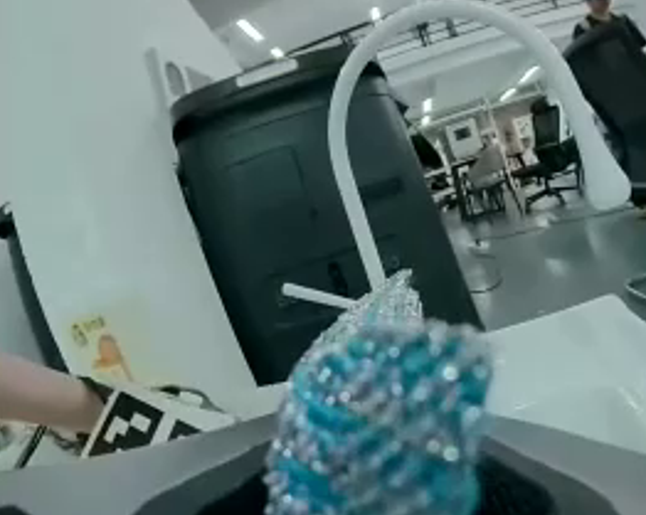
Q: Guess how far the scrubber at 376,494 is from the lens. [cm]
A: The depth is 6.5 centimetres.
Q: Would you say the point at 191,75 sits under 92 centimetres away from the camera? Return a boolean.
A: false
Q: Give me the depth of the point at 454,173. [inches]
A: The camera is 145.6 inches from the point at 454,173.
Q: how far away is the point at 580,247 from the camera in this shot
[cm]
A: Somewhere near 194.9 centimetres.
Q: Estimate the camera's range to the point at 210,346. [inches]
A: Close to 27.2 inches.
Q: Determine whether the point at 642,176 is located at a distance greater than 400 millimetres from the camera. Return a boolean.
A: true
